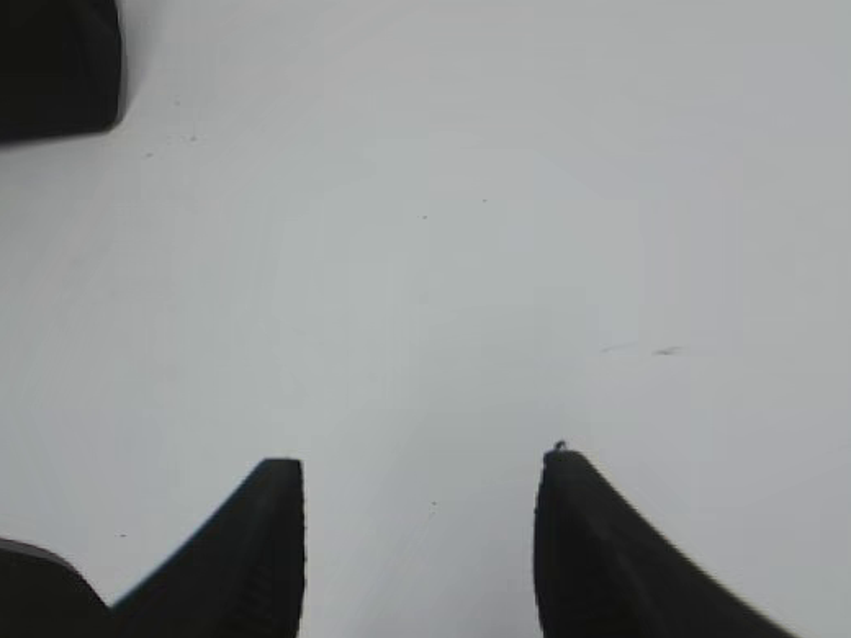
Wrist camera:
In the approach direction, what's the distance between the fingertips and the bag at x=2, y=64? Answer in meters.
=> 0.327 meters
What translation, sideways and vertical only, points the jaws at the bag at x=2, y=64? Answer in meters.
=> 0.201 meters to the left, 0.038 meters up
